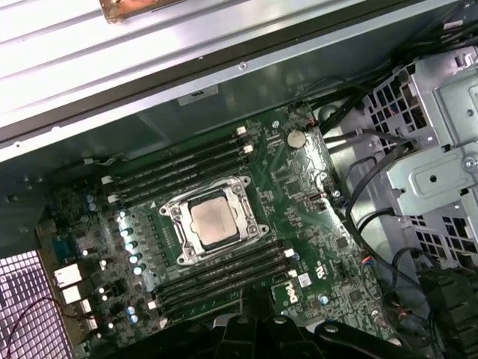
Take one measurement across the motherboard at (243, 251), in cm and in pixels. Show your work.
True size ≈ 29.4 cm
Edges: (69, 307), (340, 221)
Size in the image = √((340 − 69)² + (307 − 221)²) = 284 px
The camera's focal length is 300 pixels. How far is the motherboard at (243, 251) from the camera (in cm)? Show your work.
Depth = focal length × true size ÷ size in the image = 300 × 29.4 ÷ 284 = 31.1 cm
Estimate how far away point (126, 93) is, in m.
0.171
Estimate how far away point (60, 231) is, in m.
0.311
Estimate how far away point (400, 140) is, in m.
0.291
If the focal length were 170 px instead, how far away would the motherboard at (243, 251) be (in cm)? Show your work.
Depth = focal length × true size ÷ size in the image = 170 × 29.4 ÷ 284 = 17.6 cm
